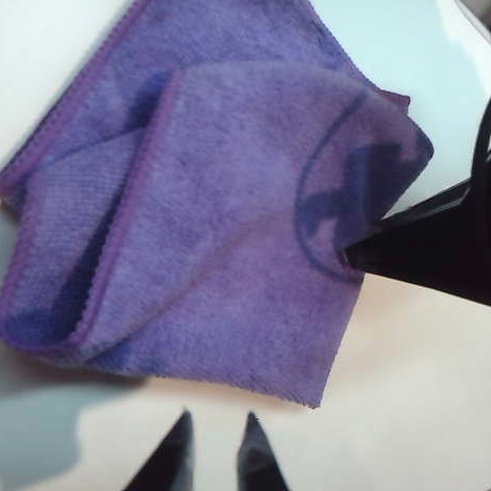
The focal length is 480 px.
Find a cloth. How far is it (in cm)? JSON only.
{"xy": [191, 188], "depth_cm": 16.6}
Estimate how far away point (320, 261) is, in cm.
21.6
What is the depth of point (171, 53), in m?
0.183
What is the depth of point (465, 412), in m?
0.312
